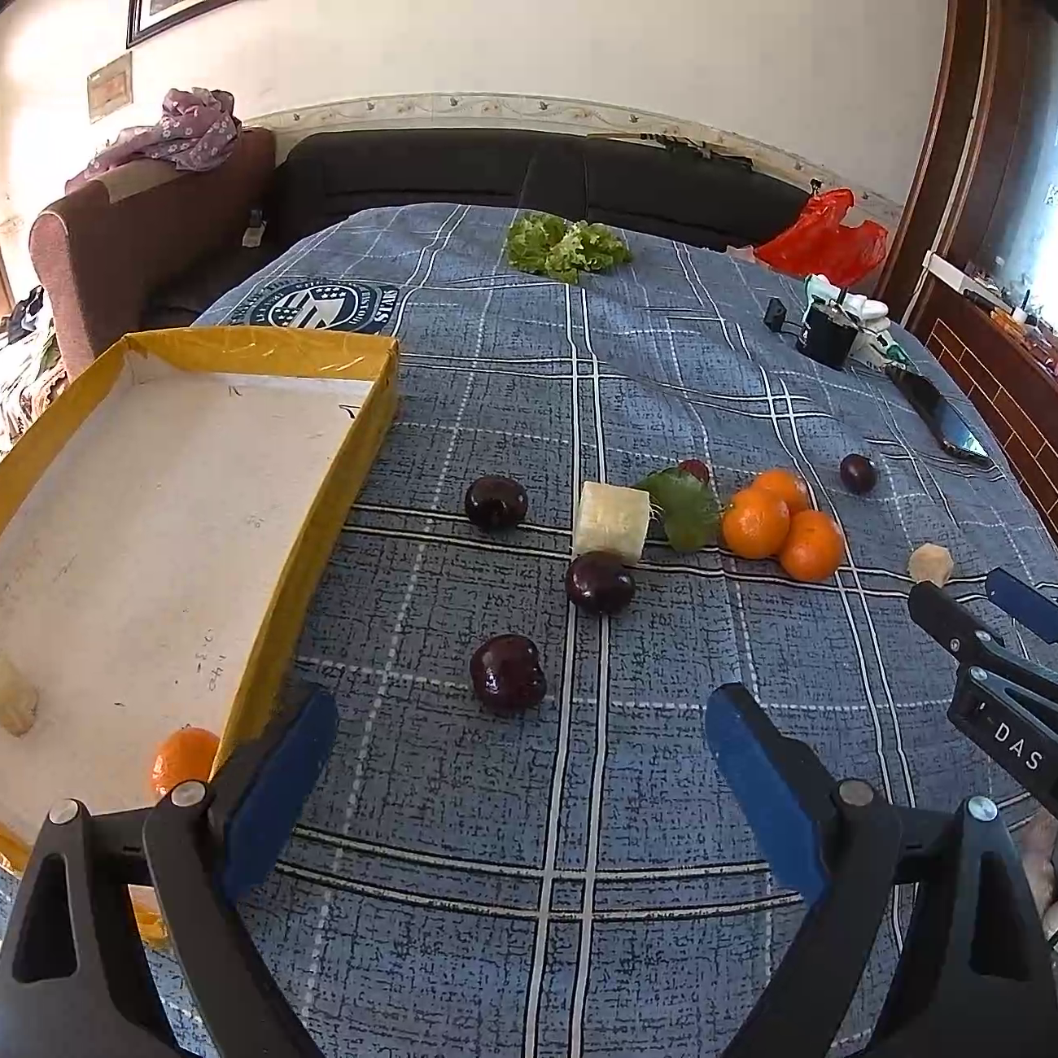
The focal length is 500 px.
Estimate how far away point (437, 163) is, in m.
1.174
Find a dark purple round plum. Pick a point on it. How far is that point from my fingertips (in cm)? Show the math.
Where the fingertips would meet: at (521, 677), depth ≈ 13.1 cm
Dark purple round plum: at (509, 681), depth ≈ 17.2 cm
Ahead = object depth − fingertip depth = 17.2 − 13.1 = 4.1 cm
Right of the fingertips ≈ -0.5 cm
Down from the fingertips ≈ 1.2 cm
Distance = √(ahead² + right² + down²) = √(4.1² + (-0.5)² + 1.2²) = 4.3 cm
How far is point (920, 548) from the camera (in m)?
0.243
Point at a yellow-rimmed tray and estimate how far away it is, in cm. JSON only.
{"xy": [142, 556], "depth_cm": 19.8}
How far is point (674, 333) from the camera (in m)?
0.371
